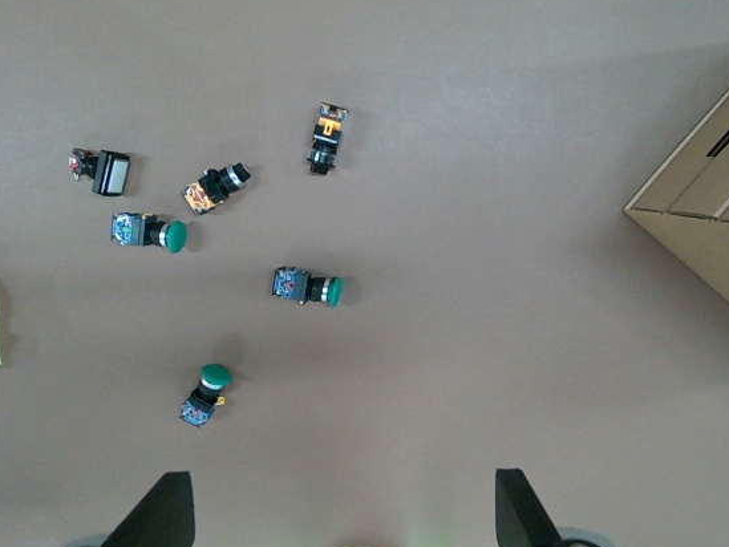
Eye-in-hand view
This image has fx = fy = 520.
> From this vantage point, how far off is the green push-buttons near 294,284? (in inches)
24.0
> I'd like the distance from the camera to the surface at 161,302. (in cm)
65.0
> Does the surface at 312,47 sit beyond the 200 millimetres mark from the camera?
yes
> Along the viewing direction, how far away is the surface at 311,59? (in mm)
589
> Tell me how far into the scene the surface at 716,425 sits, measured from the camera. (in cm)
64.3
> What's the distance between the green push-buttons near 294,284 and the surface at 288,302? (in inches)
1.6
